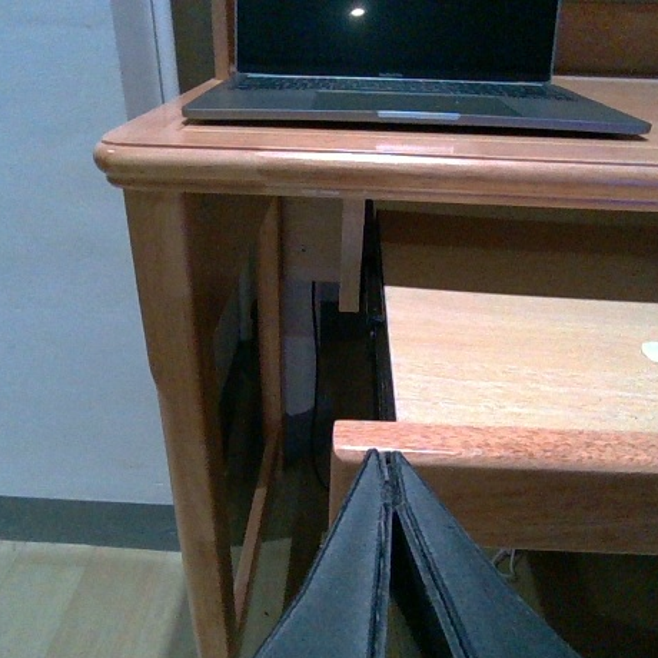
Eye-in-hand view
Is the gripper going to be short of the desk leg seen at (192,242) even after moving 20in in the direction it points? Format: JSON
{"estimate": false}
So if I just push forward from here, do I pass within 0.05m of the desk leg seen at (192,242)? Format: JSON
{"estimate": false}
